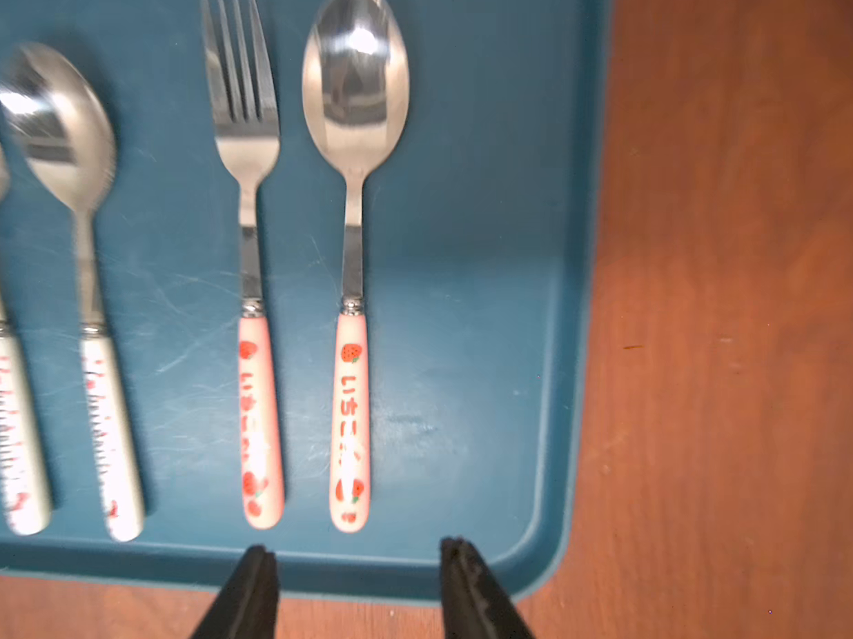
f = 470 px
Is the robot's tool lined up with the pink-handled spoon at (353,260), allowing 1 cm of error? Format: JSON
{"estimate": false}
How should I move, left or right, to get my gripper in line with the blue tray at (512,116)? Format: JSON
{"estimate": "right"}
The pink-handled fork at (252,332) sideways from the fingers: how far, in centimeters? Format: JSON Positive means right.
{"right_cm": -4}
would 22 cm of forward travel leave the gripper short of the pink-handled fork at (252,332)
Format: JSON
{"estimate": false}
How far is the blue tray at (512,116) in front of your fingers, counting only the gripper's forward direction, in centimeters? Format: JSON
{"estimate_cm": 11}
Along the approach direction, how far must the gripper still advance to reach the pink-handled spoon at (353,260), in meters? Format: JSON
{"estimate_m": 0.10}
